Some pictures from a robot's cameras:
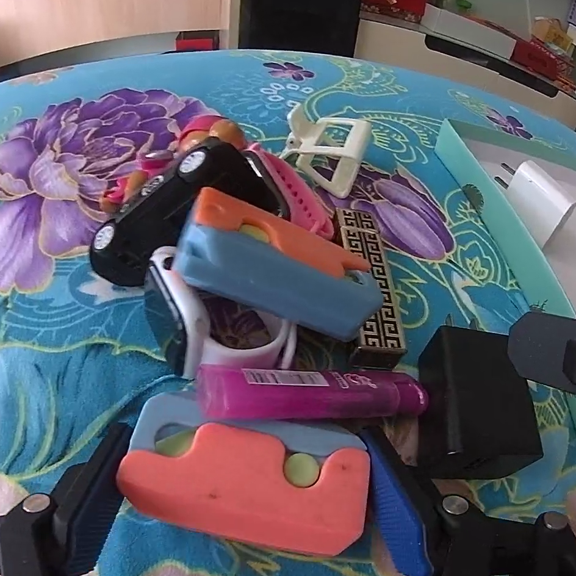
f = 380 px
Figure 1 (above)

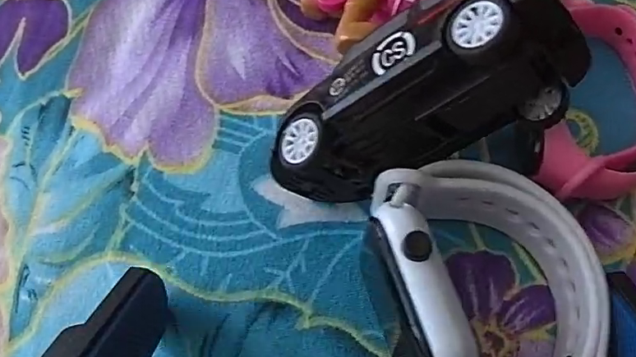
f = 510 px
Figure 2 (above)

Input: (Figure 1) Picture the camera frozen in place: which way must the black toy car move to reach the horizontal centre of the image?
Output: right
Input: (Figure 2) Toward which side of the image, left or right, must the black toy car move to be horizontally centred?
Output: left
